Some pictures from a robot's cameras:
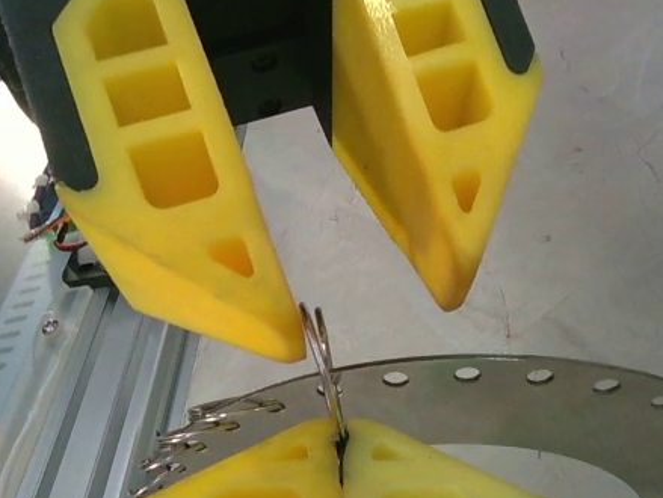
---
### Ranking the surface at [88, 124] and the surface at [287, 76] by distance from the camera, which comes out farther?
The surface at [287, 76]

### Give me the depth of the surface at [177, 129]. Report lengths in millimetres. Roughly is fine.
84 mm

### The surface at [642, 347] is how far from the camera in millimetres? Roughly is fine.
227 mm

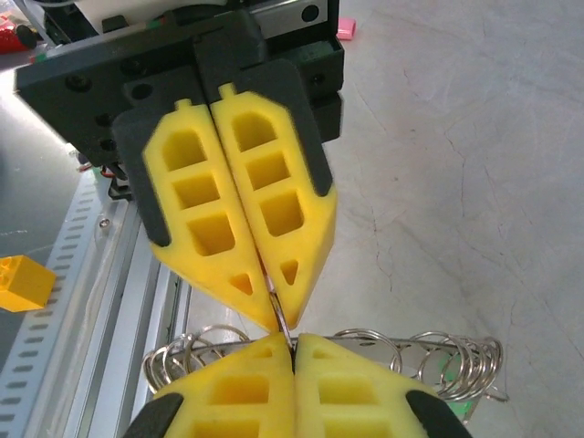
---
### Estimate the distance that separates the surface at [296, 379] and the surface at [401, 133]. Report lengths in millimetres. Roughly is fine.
306 mm

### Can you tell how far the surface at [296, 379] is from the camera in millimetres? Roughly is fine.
68 mm

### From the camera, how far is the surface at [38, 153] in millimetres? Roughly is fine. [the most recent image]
433 mm

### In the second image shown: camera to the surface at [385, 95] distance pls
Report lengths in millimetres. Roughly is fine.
368 mm

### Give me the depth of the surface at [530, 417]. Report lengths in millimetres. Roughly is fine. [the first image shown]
118 mm

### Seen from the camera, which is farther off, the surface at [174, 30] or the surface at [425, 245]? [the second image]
The surface at [425, 245]

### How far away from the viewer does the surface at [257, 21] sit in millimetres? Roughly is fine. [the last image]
116 mm

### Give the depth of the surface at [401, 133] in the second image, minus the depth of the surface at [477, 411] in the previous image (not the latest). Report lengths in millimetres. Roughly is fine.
217 mm

